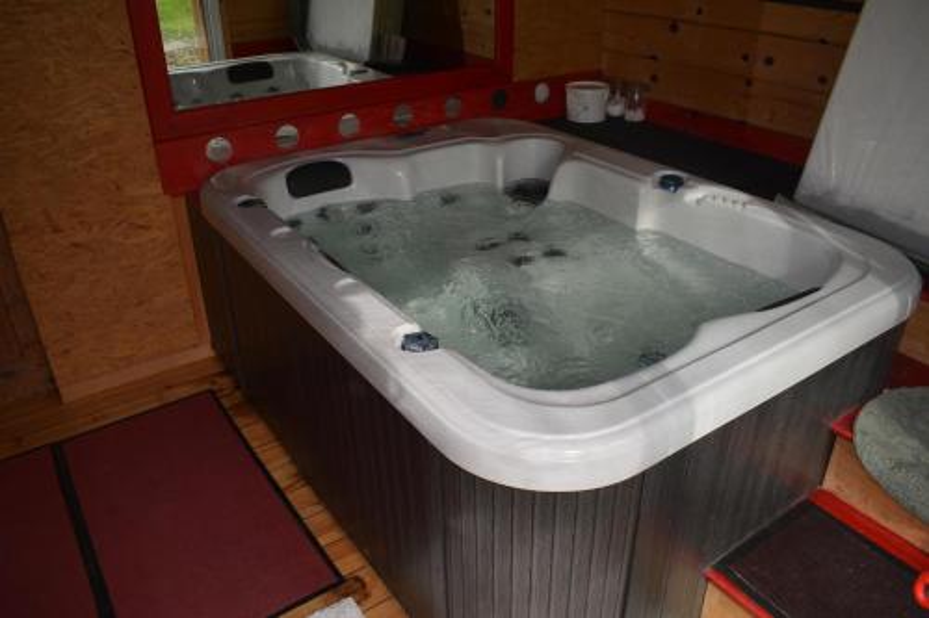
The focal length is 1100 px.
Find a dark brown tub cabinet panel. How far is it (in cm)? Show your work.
Position in the image: (214, 286)
Edges: (196, 197), (236, 379)
Span in the image = √((236 − 196)² + (379 − 197)²) = 186 px
True span ≈ 78.9 cm
Depth = focal length × true span ÷ span in the image = 1100 × 78.9 ÷ 186 = 466.6 cm
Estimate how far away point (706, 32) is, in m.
5.084
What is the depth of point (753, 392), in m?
3.250
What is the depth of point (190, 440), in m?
4.500
